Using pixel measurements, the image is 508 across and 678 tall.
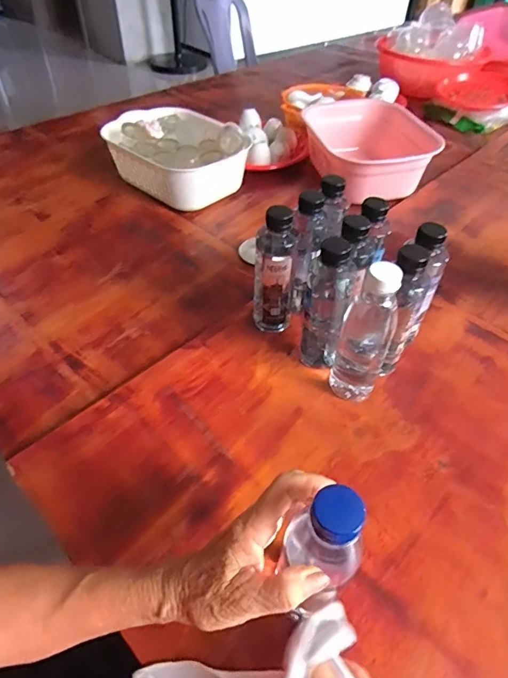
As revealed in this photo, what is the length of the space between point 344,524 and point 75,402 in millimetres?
397

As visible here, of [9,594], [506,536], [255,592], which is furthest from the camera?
[506,536]

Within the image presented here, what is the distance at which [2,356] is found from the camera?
594mm

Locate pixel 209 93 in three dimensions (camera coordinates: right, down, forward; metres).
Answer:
(-0.143, -0.788, 1.382)

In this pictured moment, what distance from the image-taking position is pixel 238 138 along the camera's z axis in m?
0.857

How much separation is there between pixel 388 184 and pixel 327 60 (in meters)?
1.151

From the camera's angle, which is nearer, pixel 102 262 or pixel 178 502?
pixel 178 502

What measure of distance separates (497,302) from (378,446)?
0.342 m

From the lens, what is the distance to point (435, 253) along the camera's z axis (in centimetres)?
49.1

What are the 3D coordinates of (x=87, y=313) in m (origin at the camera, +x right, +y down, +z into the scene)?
(-0.250, -0.038, 0.652)

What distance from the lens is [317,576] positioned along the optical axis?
0.273 meters

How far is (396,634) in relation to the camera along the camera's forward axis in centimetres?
36.9

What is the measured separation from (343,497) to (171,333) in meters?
0.419

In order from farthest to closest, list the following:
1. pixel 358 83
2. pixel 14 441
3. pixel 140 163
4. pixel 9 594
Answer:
pixel 358 83 → pixel 140 163 → pixel 14 441 → pixel 9 594

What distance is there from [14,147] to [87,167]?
227mm

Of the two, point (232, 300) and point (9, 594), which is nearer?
point (9, 594)

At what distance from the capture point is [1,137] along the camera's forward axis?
1.100 m

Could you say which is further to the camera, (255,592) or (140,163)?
(140,163)

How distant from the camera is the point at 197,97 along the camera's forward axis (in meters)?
1.379

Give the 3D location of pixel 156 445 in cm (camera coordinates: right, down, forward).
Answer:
(-10.9, 11.9, 48.4)

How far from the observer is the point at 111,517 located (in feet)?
1.405

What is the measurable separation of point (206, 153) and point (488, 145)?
0.727 meters

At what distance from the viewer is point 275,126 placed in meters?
1.052
